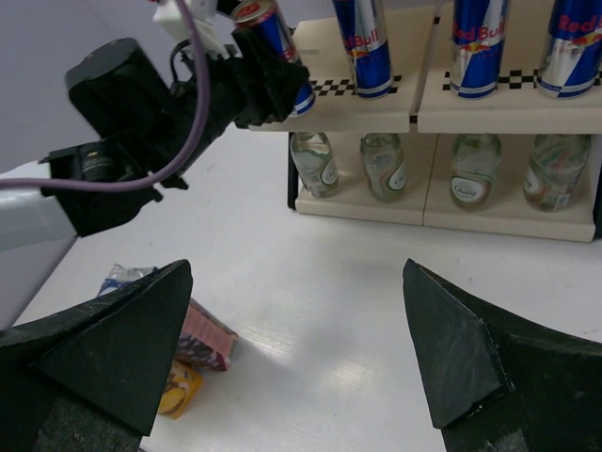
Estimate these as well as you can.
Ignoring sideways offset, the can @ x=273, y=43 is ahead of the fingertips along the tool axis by 32.3 cm.
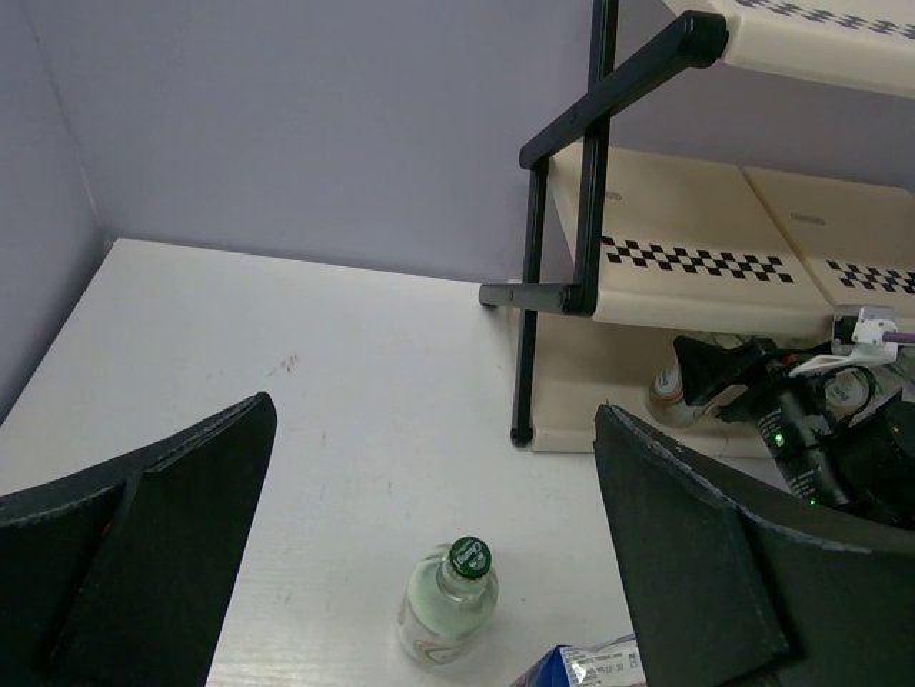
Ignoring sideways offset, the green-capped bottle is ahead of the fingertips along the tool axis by 2.3 cm.
